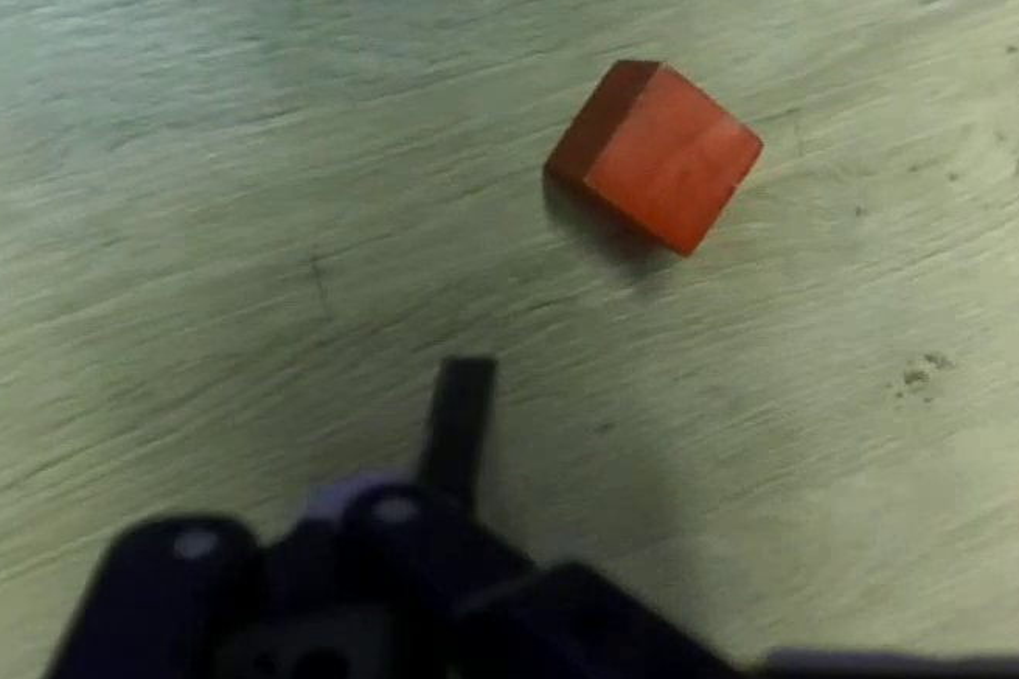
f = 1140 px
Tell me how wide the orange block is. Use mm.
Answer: 52
